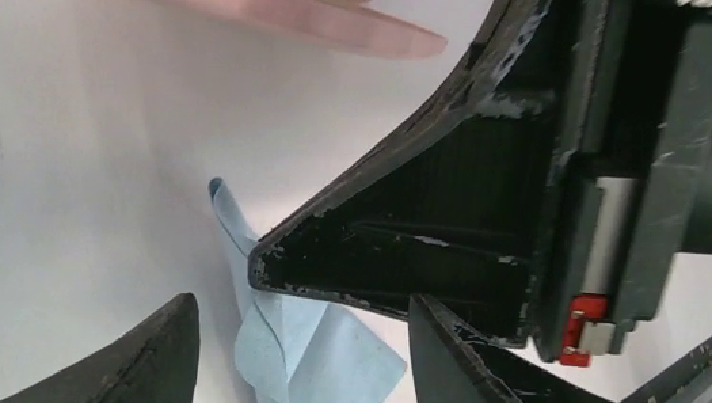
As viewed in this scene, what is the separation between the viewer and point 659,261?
134mm

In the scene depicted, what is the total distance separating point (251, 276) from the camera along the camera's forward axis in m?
0.17

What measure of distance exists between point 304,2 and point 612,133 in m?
0.12

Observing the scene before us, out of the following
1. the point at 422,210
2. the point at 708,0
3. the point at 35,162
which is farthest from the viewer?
the point at 35,162

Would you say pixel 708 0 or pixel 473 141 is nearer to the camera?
pixel 708 0

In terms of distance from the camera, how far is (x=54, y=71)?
19.3 centimetres

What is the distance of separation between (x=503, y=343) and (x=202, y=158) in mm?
134

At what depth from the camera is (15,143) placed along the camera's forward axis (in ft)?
0.59

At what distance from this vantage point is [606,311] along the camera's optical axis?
14.0 centimetres

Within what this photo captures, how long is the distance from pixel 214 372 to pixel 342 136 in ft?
0.42

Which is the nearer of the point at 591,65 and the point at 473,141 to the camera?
the point at 591,65

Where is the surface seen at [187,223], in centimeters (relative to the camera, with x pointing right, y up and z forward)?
(-6.3, -0.8, 21.6)

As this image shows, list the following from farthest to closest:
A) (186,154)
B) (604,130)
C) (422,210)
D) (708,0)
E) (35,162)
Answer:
1. (186,154)
2. (35,162)
3. (422,210)
4. (604,130)
5. (708,0)

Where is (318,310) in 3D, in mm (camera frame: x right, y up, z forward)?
(-17, -47, 249)

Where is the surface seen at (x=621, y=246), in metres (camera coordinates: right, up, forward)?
(0.059, -0.010, 0.135)

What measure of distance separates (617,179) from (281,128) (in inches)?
6.22

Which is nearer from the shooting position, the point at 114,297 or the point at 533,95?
the point at 533,95

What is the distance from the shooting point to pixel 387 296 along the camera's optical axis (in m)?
0.17

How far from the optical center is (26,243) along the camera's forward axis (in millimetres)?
174

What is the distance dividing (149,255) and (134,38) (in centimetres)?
8.2

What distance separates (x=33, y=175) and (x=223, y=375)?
0.315 feet

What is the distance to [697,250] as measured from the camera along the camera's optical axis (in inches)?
5.93

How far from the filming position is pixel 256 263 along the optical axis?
0.17 meters
